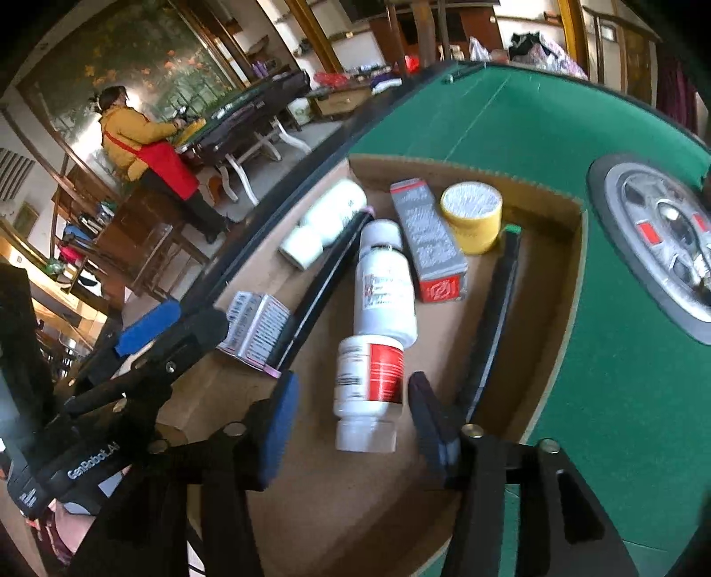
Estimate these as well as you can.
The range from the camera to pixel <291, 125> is 2376 millimetres.
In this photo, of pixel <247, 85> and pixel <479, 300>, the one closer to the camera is pixel <479, 300>.
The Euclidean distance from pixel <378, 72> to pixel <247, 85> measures 1588 millimetres.
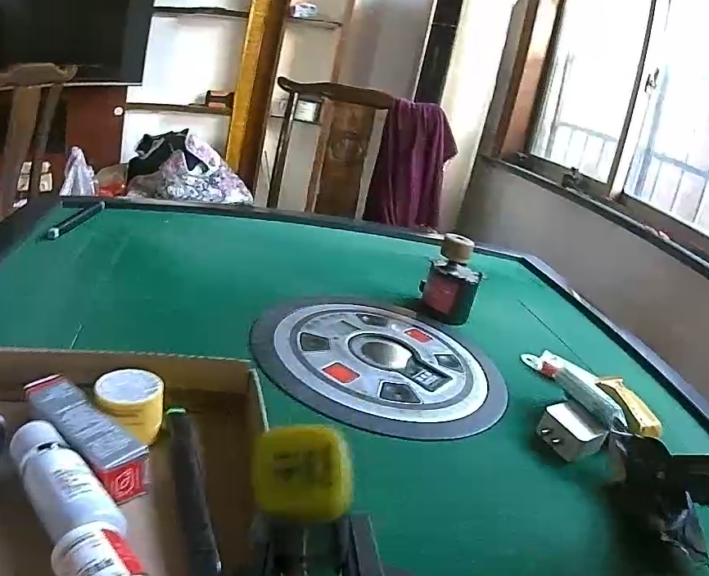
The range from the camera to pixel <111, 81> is 1892 millimetres.
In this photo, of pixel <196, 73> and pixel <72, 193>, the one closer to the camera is pixel <72, 193>.
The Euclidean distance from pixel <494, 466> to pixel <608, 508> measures 96 millimetres.
